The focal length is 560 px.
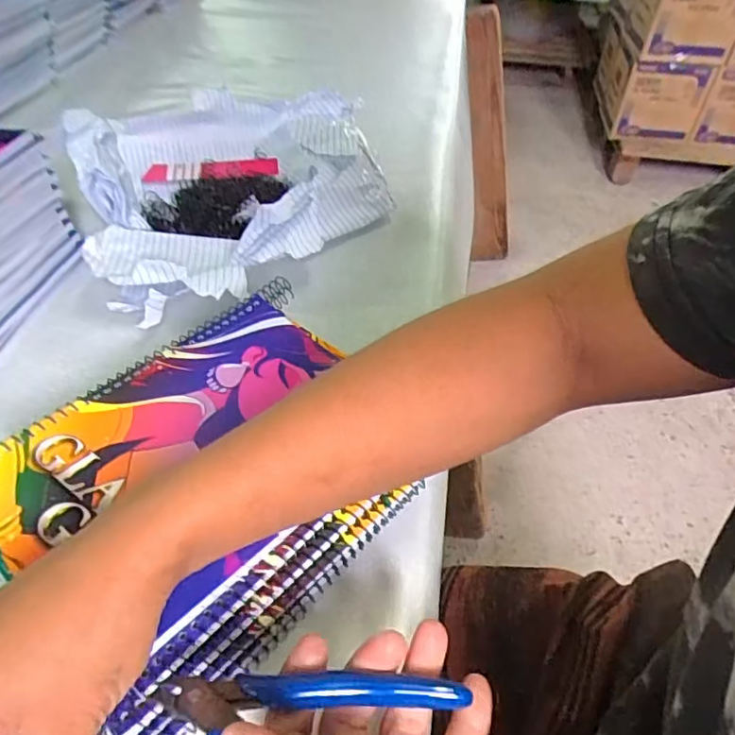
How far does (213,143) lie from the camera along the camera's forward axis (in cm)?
58.7

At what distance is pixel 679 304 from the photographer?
0.698ft

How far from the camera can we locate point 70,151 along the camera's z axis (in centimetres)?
47.4

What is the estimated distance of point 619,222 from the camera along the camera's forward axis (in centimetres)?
208.9

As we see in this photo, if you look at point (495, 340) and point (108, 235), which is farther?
point (108, 235)

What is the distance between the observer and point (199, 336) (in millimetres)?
357

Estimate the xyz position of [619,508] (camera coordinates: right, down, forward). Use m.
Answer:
(0.555, 0.311, 1.238)

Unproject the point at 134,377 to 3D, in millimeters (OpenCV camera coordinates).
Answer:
(-138, 6, 332)

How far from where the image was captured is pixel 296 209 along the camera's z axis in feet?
1.51

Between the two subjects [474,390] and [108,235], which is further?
[108,235]

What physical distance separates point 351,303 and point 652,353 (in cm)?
27.6

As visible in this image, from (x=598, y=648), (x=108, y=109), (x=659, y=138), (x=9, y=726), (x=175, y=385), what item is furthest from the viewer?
(x=659, y=138)

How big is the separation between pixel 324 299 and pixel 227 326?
12.5cm

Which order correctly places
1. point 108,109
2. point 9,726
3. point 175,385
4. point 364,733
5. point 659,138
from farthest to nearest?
point 659,138 > point 108,109 > point 175,385 > point 364,733 > point 9,726

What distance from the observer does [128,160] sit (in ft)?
1.83

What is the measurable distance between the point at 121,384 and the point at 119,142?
346mm

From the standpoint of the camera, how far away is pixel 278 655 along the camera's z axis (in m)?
0.28

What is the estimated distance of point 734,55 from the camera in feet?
6.06

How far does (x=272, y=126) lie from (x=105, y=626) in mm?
538

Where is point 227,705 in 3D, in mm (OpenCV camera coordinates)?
(-52, 125, 208)

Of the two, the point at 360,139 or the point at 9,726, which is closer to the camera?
the point at 9,726

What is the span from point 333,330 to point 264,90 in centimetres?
62.1

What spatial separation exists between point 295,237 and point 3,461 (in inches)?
10.25
